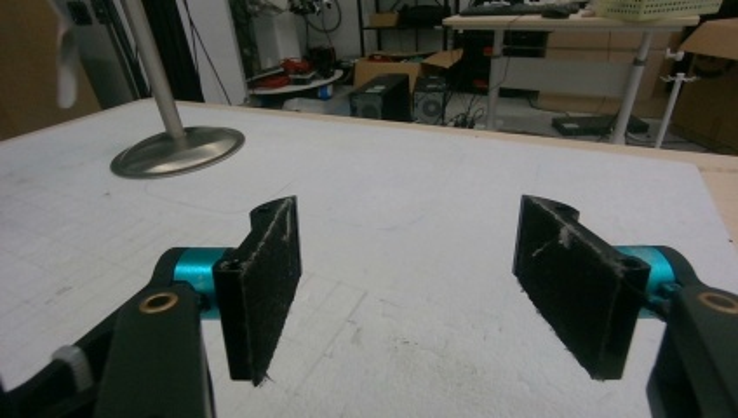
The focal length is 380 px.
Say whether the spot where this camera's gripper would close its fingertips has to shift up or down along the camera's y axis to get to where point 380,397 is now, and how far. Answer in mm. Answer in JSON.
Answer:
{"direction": "down", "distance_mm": 77}

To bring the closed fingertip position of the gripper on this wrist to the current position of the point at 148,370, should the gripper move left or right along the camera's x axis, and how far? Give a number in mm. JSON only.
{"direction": "left", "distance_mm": 37}

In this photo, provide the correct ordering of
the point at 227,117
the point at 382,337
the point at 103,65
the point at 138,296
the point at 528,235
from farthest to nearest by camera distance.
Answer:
the point at 103,65 → the point at 227,117 → the point at 382,337 → the point at 528,235 → the point at 138,296

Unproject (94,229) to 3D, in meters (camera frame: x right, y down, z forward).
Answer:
(-0.223, 0.017, 0.306)

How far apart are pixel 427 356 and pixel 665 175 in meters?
0.278

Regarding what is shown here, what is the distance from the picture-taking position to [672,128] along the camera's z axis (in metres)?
1.938

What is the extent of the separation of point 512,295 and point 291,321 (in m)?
0.124

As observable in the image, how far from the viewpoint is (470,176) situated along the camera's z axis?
33.6 centimetres

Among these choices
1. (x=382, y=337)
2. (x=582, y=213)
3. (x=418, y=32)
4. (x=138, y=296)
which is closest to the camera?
(x=138, y=296)

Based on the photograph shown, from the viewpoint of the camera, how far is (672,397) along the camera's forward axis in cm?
6.2

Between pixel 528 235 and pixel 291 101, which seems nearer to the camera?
pixel 528 235

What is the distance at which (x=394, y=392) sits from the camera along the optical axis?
0.550 feet

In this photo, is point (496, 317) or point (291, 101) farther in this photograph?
point (291, 101)

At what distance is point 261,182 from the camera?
35.7 centimetres

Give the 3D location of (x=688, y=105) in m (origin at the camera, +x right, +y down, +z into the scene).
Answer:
(1.558, -0.502, 1.830)

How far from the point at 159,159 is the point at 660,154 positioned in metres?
0.528

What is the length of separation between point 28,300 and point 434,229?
0.268 metres

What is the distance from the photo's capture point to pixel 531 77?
1748mm

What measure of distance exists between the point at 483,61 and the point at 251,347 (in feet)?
9.213

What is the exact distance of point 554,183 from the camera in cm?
31.5

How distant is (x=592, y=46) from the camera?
6.799 ft

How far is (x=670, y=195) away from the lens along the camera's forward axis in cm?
28.8

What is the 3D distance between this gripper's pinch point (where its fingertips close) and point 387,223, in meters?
0.170

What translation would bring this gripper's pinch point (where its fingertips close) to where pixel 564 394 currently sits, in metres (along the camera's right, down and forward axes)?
(0.075, 0.073, 0.049)

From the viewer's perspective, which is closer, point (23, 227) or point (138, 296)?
point (138, 296)

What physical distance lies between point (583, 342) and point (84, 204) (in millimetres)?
406

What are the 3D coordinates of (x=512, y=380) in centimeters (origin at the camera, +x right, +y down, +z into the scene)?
(6.4, 7.7, 16.8)
